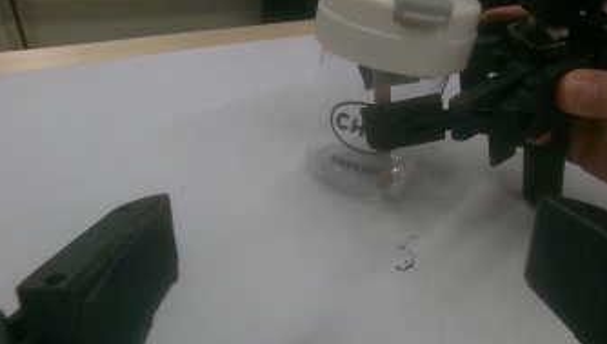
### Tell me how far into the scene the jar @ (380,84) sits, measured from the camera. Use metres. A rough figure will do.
0.19 metres from the camera.

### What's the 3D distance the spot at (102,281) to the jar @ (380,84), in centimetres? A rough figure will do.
The distance is about 15 centimetres.

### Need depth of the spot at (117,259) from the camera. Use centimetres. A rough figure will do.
Approximately 7 centimetres.

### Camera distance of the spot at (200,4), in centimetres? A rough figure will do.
Maybe 154 centimetres.

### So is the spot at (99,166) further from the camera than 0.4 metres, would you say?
no

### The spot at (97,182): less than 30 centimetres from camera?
yes

